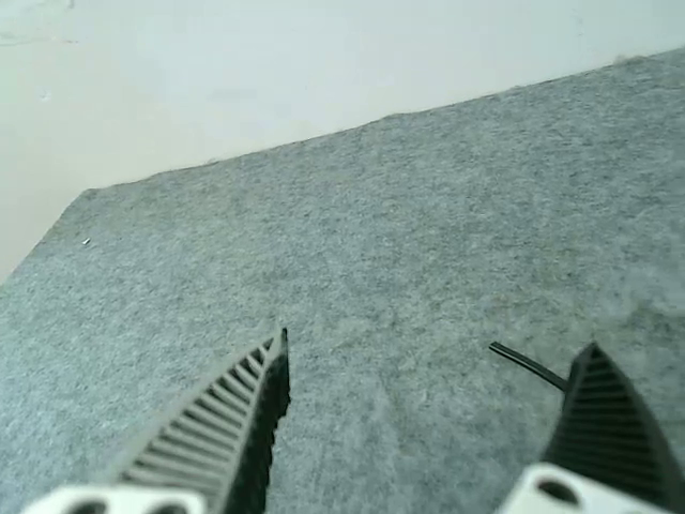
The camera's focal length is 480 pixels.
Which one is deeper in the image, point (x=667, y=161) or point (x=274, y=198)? Point (x=274, y=198)
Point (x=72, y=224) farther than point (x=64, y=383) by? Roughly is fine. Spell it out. Eighteen centimetres
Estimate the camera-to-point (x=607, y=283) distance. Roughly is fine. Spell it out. Twenty-four centimetres
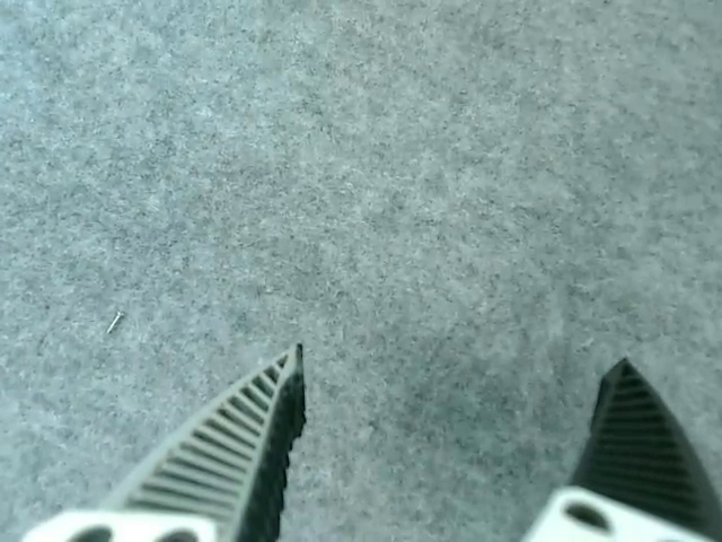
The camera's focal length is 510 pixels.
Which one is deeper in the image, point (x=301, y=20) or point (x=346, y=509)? Point (x=301, y=20)
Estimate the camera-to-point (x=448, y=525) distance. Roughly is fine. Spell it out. Nineteen centimetres
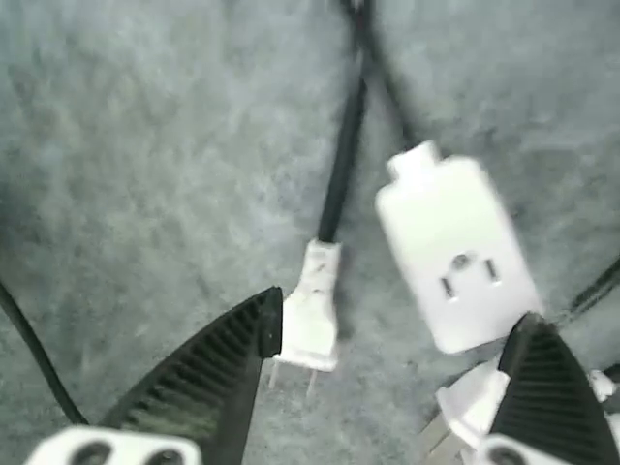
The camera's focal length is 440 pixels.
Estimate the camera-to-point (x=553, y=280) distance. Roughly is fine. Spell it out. Thirteen centimetres
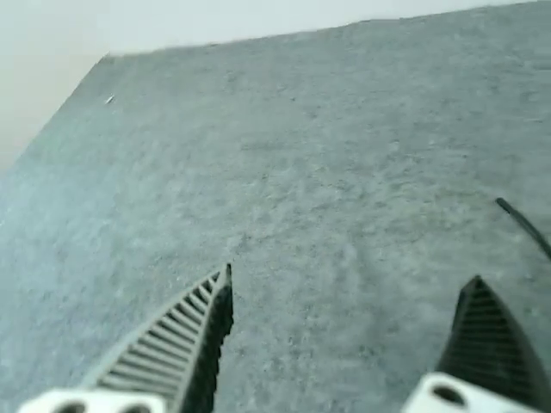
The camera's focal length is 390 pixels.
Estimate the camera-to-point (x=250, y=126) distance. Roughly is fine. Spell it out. Thirty-six centimetres
